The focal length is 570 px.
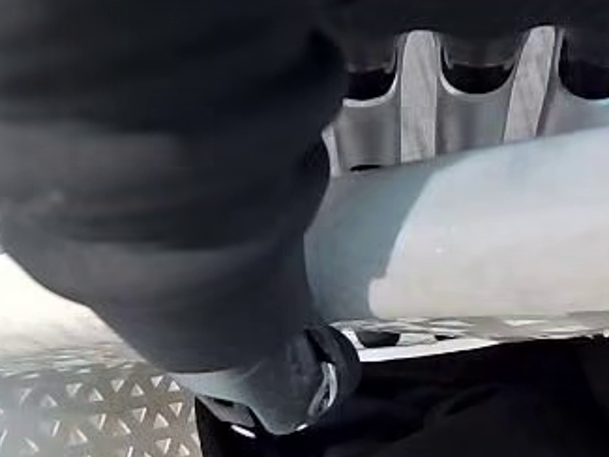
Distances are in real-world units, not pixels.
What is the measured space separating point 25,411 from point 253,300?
0.158 metres

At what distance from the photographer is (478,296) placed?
2.79 inches

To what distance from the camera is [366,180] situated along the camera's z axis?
0.245 feet

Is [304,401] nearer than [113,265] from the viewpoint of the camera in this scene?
No

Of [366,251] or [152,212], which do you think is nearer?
[152,212]

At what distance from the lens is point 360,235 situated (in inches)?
2.89

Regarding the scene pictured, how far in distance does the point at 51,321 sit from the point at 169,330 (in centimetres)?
4.8

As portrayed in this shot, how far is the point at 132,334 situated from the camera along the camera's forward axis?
6.7cm

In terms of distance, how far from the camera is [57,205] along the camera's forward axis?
0.170ft

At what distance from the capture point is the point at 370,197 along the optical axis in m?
0.073

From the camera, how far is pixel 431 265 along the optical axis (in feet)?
0.230

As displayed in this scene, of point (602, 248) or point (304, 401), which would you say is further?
point (304, 401)

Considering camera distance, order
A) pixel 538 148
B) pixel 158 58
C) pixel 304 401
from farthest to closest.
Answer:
1. pixel 304 401
2. pixel 538 148
3. pixel 158 58

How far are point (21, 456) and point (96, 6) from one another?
189mm

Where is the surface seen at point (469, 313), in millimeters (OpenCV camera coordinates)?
(22, 11, 74)

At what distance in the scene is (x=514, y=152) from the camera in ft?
0.217

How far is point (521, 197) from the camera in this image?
0.210ft

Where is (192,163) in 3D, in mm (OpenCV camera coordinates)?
(-9, -5, 50)

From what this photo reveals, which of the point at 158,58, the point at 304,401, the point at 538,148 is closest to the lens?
the point at 158,58

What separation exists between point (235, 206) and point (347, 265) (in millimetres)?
25

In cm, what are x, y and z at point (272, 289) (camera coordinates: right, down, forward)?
(-0.4, 0.7, 6.7)
